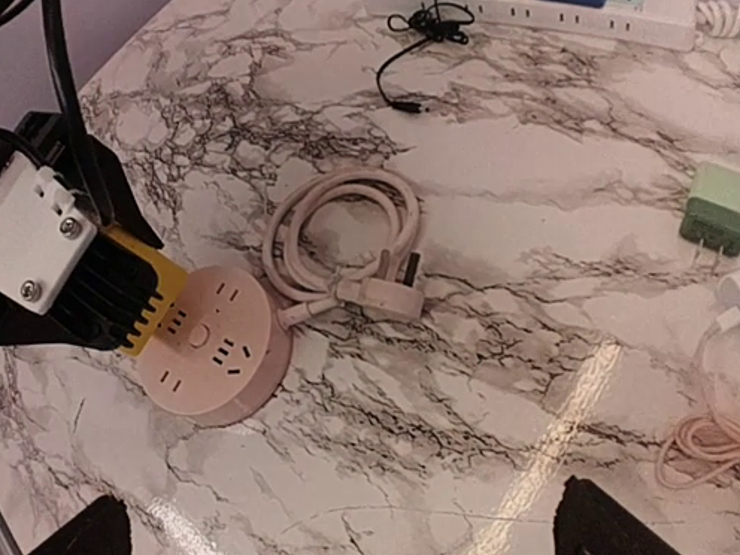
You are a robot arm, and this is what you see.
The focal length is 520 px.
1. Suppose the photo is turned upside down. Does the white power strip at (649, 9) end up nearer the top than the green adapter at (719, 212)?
No.
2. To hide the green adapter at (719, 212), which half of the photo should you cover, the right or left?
Right.
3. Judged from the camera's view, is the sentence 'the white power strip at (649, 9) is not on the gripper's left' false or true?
True.
